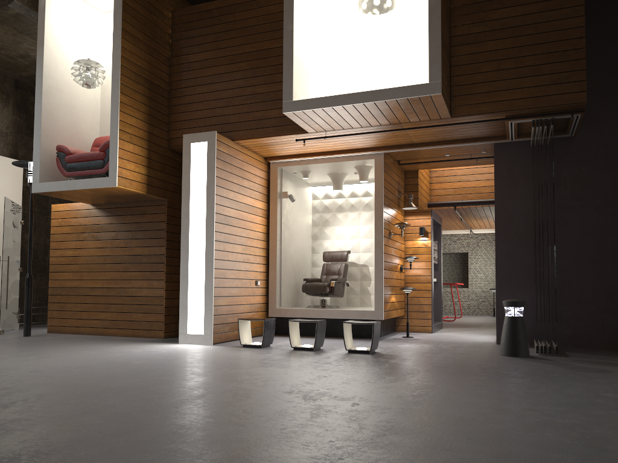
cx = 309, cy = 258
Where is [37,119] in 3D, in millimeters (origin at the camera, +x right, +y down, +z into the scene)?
(-4130, -2116, 8120)

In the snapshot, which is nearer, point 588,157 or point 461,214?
point 588,157

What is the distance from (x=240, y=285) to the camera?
8359 millimetres

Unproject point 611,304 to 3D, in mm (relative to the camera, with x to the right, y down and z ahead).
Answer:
(4219, 641, 7451)

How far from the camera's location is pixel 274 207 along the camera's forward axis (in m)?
9.27

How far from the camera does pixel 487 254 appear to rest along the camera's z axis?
55.9ft

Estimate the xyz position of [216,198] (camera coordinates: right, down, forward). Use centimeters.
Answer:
(-134, -86, 772)

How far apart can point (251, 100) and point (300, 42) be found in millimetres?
1343

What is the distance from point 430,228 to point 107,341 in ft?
19.4

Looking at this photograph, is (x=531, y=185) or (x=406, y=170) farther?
(x=406, y=170)

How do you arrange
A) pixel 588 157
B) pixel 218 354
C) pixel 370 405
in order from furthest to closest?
1. pixel 588 157
2. pixel 218 354
3. pixel 370 405

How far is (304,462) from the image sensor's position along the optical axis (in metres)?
2.49

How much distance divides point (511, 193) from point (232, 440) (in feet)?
21.4

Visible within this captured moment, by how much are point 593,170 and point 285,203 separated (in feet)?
16.1

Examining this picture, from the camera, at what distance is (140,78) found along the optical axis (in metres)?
8.01

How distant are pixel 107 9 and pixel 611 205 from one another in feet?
28.5

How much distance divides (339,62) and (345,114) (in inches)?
77.7

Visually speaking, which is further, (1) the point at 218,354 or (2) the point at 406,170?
(2) the point at 406,170

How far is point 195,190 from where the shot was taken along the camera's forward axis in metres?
7.81

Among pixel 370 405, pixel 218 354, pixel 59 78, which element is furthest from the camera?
pixel 59 78

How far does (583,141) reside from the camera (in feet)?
25.2

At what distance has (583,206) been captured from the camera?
7.65m

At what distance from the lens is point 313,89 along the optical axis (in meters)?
7.52
